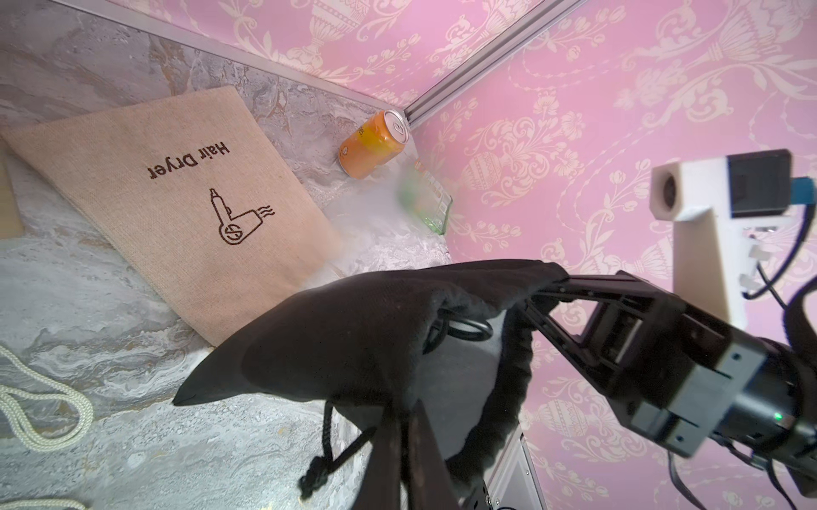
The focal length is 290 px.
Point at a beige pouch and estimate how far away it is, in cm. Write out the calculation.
Pixel: (171, 171)
Edge pixels: (115, 247), (249, 112)
Apparent size = √((249 - 115)² + (247 - 112)²) = 190 px
True size ≈ 21.5 cm
Distance = focal length × true size / apparent size = 290 × 21.5 / 190 = 32.8 cm
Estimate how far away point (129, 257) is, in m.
0.257
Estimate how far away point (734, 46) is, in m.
0.423
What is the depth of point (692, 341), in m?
0.147
